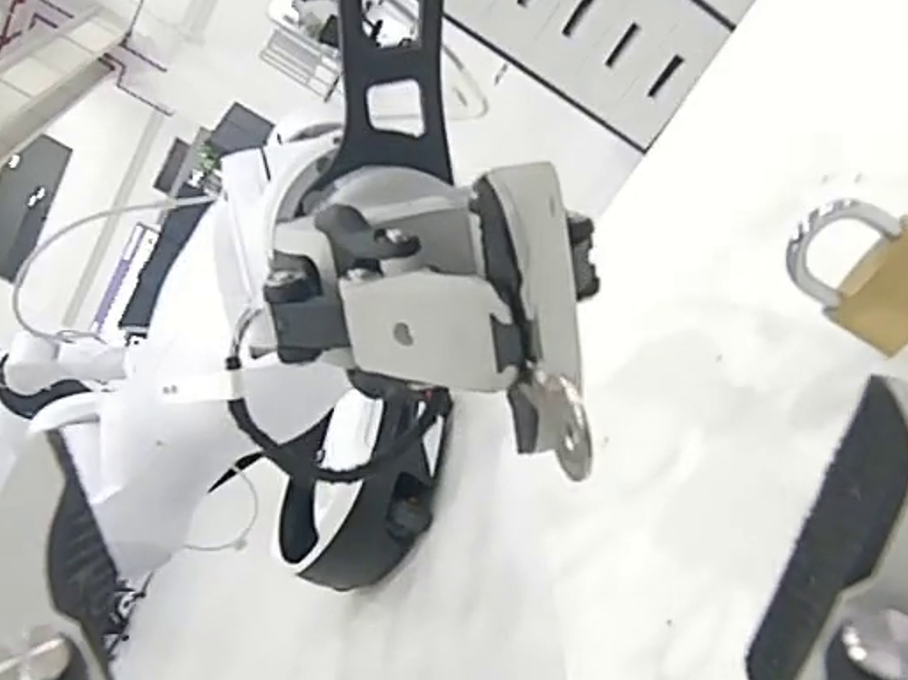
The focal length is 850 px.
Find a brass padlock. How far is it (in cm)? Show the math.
Pixel: (892, 278)
Edges: (835, 324), (907, 217)
Apparent size = sqrt((907 - 835)^2 + (324 - 217)^2) = 129 px
Actual size ≈ 4.3 cm
Distance = focal length * actual size / apparent size = 850 * 4.3 / 129 = 28.3 cm
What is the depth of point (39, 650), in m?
0.083
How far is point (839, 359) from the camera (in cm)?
32.7
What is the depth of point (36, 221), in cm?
578.4
